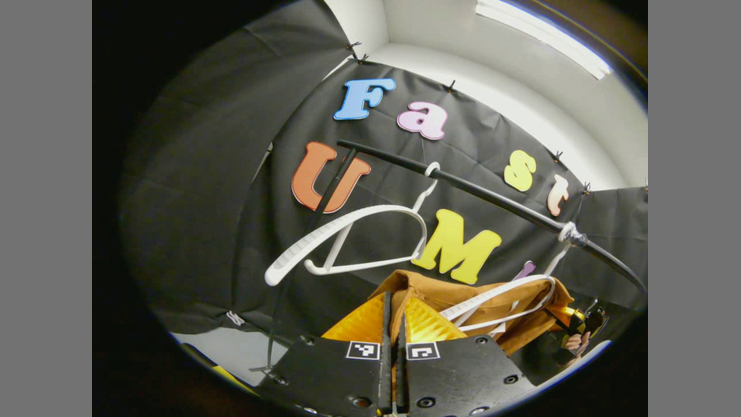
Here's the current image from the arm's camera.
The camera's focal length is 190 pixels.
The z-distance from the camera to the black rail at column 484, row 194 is 8.0 inches.
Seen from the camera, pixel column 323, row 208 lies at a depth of 13.8 inches.
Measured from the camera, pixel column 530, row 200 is 24.2 inches away.
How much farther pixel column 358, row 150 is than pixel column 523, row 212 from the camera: 6.4 inches.
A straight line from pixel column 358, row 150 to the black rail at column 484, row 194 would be 9.4 inches long.
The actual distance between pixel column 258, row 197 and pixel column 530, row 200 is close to 49.1 inches.
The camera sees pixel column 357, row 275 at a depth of 27.1 inches.
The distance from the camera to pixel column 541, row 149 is 24.2 inches.
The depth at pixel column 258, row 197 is 29.4 inches.
